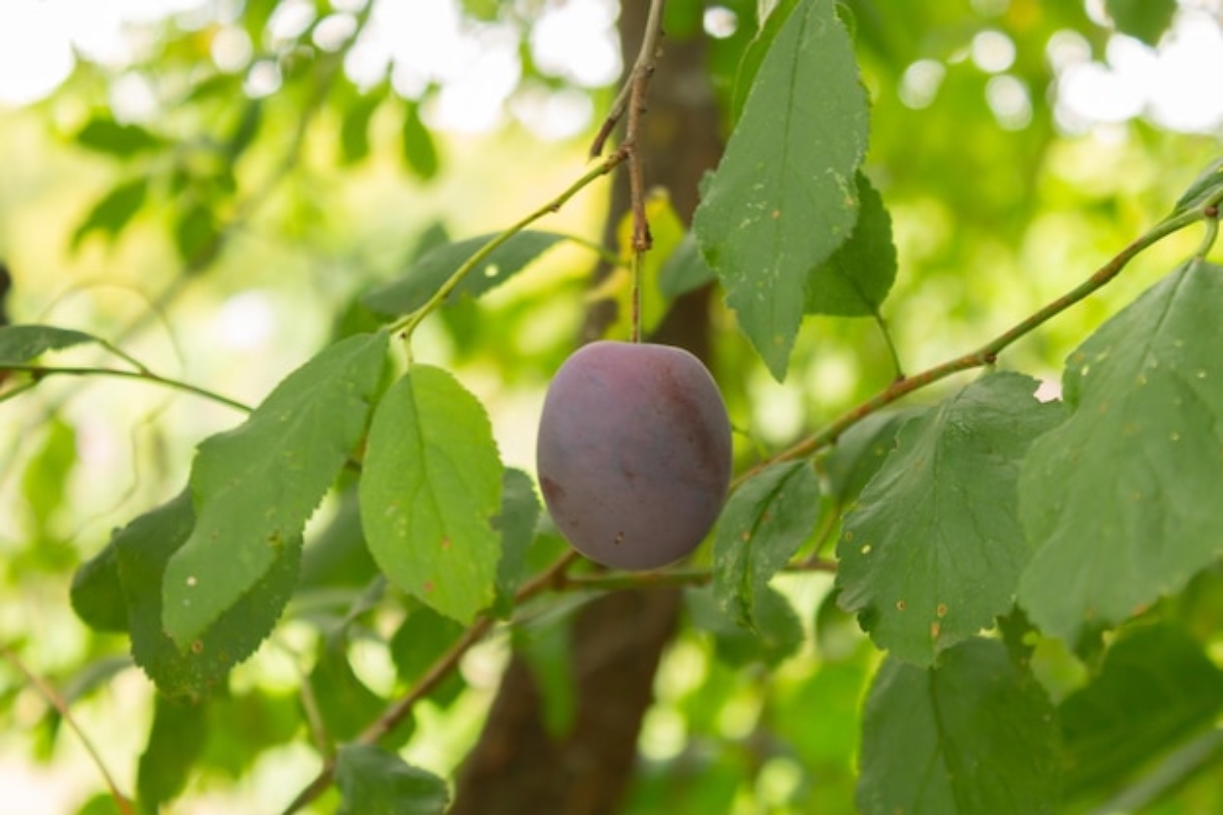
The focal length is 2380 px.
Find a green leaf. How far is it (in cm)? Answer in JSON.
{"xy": [270, 481], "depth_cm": 40.1}
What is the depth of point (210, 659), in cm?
49.2
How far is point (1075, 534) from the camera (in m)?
0.36
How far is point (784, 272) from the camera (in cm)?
39.6
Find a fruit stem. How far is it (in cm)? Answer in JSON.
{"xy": [635, 298], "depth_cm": 44.8}
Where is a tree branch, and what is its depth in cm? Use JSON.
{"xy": [989, 346], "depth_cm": 45.9}
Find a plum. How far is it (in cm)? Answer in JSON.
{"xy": [633, 452], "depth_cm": 44.5}
